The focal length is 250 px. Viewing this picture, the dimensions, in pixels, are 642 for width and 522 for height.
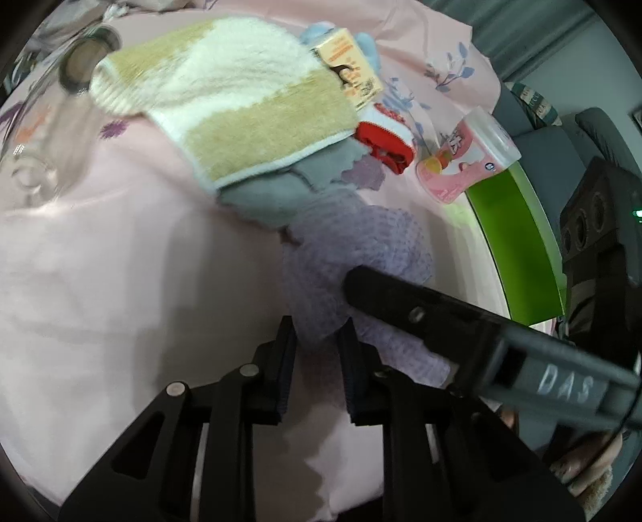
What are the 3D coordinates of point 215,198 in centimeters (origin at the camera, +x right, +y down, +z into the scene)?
(-6.3, -3.8, 13.3)

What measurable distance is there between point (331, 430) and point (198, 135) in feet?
0.592

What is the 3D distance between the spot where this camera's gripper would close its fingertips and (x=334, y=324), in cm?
2.3

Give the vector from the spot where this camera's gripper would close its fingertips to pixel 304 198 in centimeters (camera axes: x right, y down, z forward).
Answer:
(-1.0, -7.4, 1.7)

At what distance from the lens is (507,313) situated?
0.232 m

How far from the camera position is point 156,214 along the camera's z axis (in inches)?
4.48

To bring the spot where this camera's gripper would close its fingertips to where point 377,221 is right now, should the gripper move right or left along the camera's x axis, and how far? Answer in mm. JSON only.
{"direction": "right", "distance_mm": 29}

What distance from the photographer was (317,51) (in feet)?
0.436

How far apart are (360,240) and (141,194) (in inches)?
5.03

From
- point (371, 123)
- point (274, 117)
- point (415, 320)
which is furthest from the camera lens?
point (371, 123)

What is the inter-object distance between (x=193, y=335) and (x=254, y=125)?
0.393 ft

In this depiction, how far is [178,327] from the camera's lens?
0.102 m

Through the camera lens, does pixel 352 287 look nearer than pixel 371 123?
Yes

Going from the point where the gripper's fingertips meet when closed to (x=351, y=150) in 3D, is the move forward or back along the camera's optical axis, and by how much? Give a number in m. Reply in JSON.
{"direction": "forward", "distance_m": 0.038}

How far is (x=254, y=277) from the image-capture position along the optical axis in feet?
0.418

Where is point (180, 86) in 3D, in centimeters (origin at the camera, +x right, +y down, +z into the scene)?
(-8.7, -10.9, 10.4)

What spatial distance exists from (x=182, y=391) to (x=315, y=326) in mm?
65

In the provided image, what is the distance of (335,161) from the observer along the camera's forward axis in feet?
0.518

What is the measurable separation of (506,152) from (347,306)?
199 mm

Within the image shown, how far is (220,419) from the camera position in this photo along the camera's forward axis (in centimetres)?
5.4

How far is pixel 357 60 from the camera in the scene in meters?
0.148

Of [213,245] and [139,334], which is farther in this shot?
[213,245]

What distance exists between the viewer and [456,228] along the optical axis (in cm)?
23.6

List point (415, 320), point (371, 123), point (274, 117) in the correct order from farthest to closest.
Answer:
point (371, 123), point (274, 117), point (415, 320)

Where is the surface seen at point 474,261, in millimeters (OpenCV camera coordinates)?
(167, -1, 232)

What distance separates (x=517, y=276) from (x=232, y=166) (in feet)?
1.002
